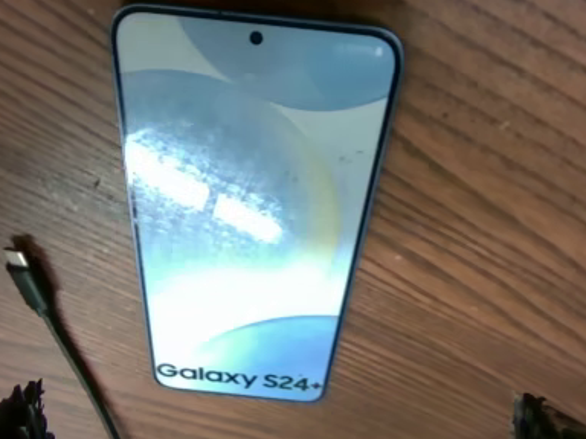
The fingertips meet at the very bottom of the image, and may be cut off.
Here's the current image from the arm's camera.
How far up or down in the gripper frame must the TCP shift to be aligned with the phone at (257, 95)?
Up 5.1 centimeters.
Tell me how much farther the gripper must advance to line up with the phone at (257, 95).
Approximately 6.7 centimeters.
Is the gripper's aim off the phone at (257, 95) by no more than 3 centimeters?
No.
